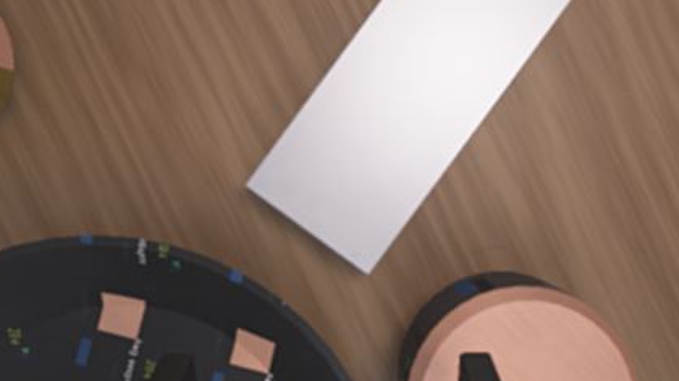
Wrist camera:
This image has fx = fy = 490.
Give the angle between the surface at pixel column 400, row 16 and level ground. 0 degrees
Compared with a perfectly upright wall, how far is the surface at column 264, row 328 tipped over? 51 degrees
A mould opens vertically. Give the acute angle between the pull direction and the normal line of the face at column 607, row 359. 0 degrees
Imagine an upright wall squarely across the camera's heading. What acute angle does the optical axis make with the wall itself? 3 degrees
